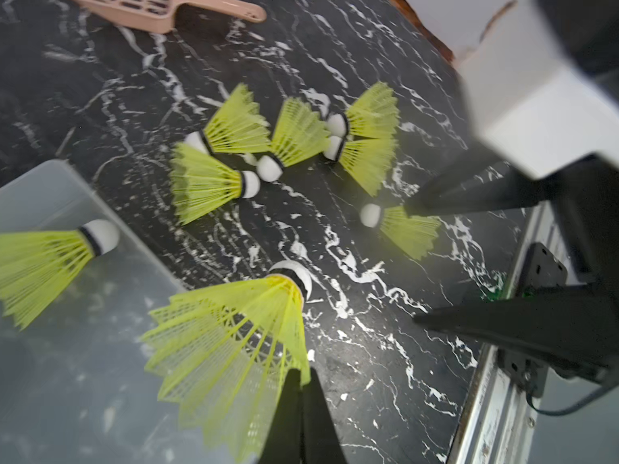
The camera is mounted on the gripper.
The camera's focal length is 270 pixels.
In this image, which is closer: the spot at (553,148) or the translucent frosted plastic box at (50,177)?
the spot at (553,148)
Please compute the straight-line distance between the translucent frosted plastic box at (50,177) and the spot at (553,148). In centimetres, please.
about 26.8 centimetres
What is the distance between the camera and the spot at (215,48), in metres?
about 0.313 metres
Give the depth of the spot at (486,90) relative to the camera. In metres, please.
about 0.068 metres
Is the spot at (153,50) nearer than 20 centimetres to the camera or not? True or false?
false
